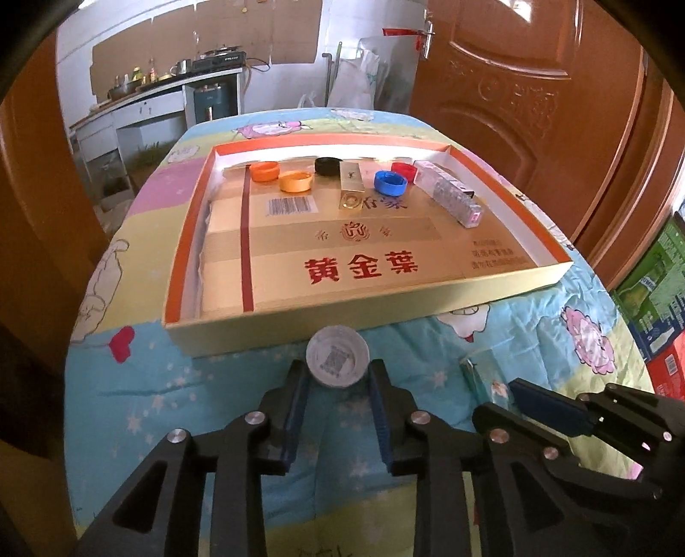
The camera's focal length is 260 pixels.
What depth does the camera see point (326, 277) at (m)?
It's roughly 0.160 m from the lens.
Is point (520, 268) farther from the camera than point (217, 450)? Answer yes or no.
Yes
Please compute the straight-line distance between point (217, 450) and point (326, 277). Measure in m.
Roughly 0.116 m in a straight line.
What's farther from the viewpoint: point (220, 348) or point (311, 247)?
Point (311, 247) is more distant.
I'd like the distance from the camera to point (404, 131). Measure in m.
It's 0.412 m away.
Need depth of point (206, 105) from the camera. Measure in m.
Roughly 1.107 m.
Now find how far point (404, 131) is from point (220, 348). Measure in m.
Close to 0.483 m.
